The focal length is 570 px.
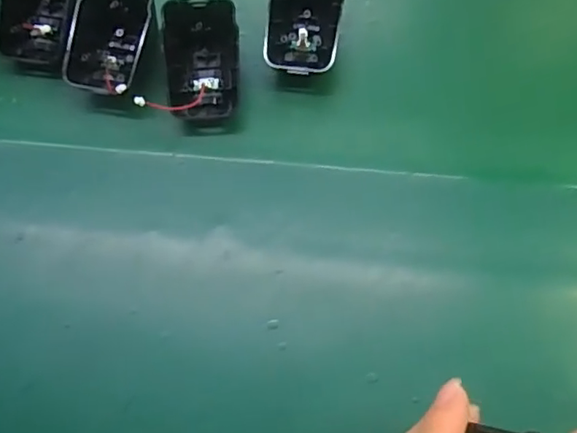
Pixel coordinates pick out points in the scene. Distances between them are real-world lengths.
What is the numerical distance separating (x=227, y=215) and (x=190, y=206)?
2.2 cm

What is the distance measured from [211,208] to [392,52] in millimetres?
710

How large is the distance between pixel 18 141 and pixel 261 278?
0.174 meters

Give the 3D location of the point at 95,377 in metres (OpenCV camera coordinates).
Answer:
(-0.102, 0.085, 0.306)

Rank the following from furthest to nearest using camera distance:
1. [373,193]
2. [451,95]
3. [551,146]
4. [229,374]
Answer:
[451,95] > [551,146] > [373,193] > [229,374]

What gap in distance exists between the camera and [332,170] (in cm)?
33.7

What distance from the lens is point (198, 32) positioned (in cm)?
34.5

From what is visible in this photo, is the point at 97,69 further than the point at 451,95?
No

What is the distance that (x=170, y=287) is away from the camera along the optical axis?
0.314m

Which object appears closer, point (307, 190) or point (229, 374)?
point (229, 374)

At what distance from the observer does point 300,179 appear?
13.25 inches

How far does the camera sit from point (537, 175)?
71.8 cm

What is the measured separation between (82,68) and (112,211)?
3.65 inches

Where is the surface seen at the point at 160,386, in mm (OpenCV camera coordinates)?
(-67, 89, 303)

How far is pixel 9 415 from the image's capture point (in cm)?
30.4

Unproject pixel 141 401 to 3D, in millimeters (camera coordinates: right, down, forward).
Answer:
(-77, 97, 302)

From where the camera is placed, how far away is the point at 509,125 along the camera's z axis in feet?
2.625

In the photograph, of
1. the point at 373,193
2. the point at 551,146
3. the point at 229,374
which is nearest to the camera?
the point at 229,374

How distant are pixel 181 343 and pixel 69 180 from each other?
0.119 m

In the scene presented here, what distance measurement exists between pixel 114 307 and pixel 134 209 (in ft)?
0.185

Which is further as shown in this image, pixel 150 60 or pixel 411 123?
pixel 411 123

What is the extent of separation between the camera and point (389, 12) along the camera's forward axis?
965mm

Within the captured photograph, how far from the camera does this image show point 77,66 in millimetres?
353
